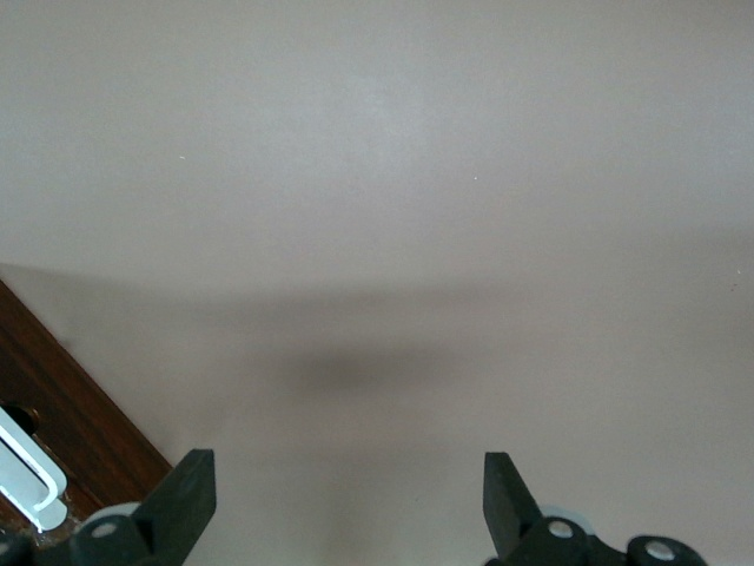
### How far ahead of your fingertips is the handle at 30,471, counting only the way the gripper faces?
22.9 cm

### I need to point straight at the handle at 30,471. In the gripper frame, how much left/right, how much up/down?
Left by 30.4 cm and down by 15.2 cm

